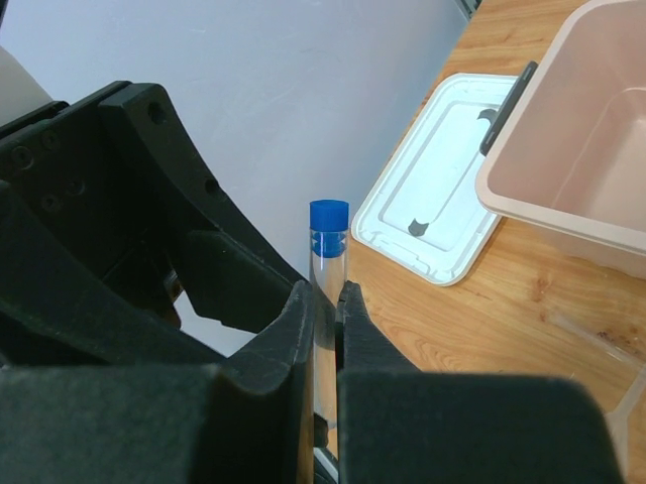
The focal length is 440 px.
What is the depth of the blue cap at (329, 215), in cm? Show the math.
True size ≈ 1.2 cm
Endpoints: (310, 215), (348, 215)
Size in the image = 348 - 310 = 38 px
Distance from the camera = focal length · true size / size in the image = 440 · 1.2 / 38 = 13.9 cm
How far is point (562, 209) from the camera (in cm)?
43.9
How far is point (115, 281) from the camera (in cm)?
15.3
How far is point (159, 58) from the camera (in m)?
0.513
